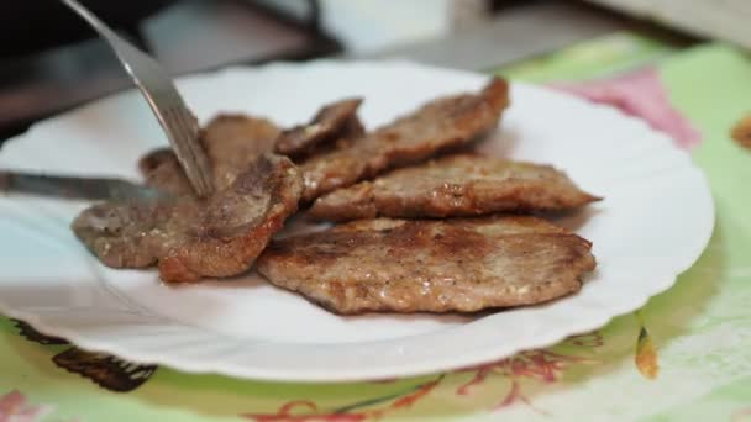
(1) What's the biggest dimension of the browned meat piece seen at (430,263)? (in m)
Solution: 0.115 m.
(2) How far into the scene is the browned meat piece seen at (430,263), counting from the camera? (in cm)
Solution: 40.7 cm.
